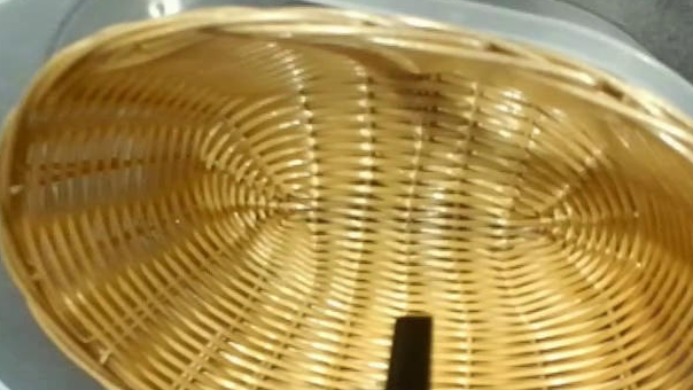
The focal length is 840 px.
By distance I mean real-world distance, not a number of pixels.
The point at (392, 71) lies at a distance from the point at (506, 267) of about 7.8 centimeters.
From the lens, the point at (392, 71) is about 27.1 centimeters away.
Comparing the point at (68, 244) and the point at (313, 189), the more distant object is the point at (313, 189).
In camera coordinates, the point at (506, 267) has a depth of 29.1 centimeters.
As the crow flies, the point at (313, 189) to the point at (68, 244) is 8.2 centimeters.
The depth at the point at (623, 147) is 25.7 centimeters.
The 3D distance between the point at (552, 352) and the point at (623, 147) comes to 7.1 centimeters.
